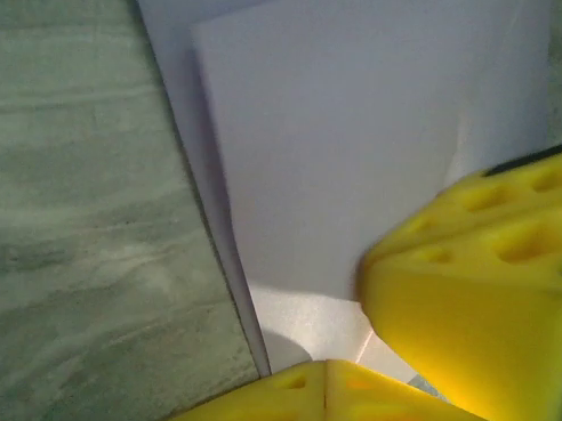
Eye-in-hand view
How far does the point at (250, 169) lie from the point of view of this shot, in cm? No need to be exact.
Roughly 7 centimetres.

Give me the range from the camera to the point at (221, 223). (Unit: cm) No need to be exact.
It's 7 centimetres away.

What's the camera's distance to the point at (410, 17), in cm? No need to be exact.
Looks like 8 centimetres.

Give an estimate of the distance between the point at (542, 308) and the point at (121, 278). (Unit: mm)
Best guess: 58 millimetres.

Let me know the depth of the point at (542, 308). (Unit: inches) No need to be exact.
Around 2 inches.

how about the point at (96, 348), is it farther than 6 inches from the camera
no

